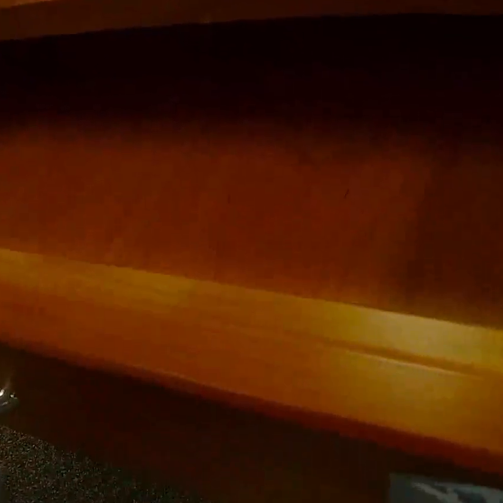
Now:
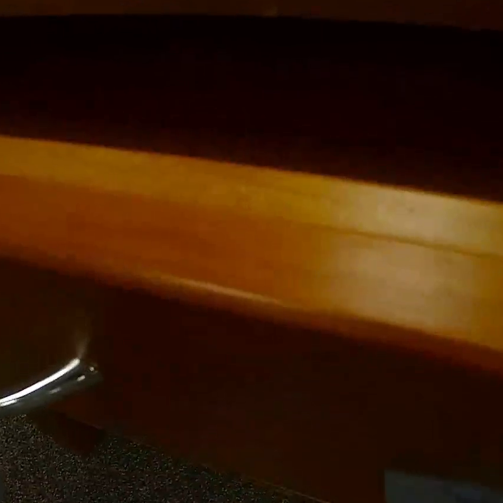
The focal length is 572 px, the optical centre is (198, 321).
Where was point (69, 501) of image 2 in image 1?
[108, 473]
